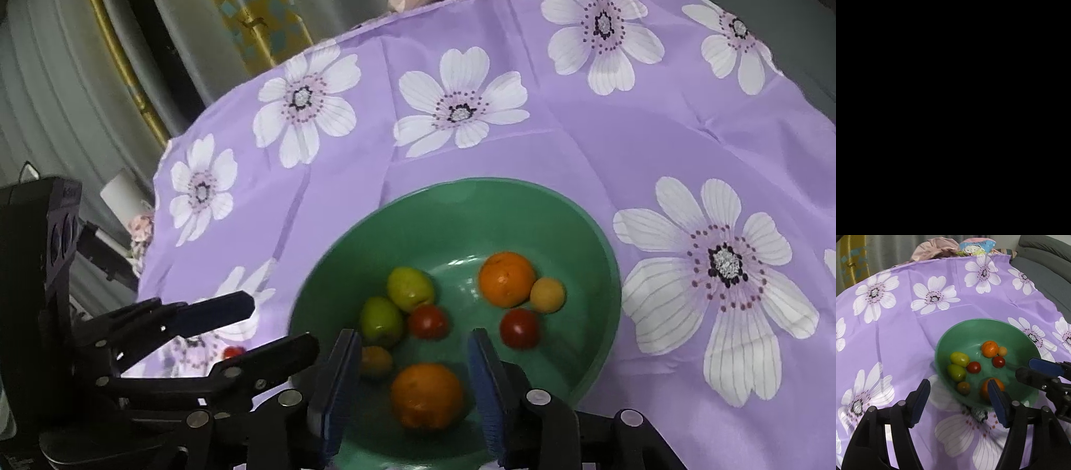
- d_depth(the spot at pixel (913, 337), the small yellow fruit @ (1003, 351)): 62 mm.
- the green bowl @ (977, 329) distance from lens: 263 mm.
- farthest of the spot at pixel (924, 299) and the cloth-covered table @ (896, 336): The spot at pixel (924, 299).
